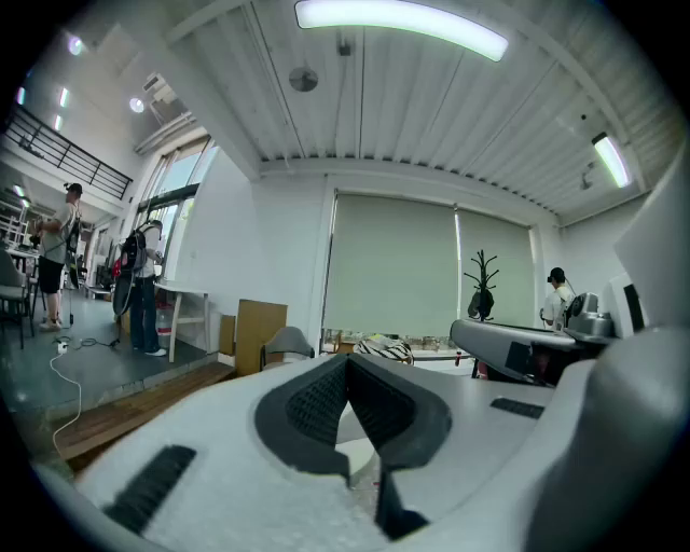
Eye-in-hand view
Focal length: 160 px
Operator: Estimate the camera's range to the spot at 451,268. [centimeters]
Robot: 192.2 cm.
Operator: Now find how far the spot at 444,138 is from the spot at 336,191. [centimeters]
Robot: 149.5 cm.
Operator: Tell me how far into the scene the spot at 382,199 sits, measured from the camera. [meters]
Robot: 2.078 m.
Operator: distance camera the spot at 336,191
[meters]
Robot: 2.094 m.
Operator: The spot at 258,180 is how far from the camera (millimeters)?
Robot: 2004 mm.
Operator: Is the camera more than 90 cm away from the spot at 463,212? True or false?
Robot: True.
